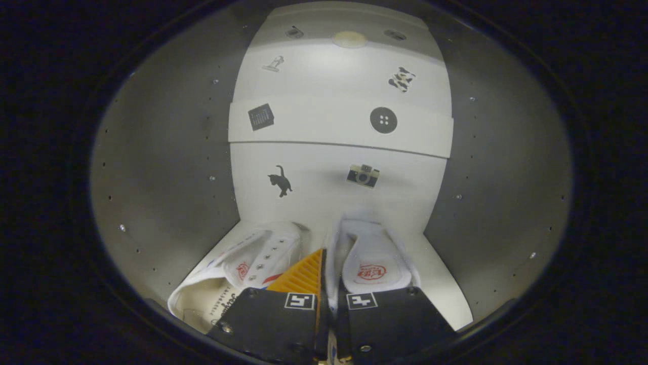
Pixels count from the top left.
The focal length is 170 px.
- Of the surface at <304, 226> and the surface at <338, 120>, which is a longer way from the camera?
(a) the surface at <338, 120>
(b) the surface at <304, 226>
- b
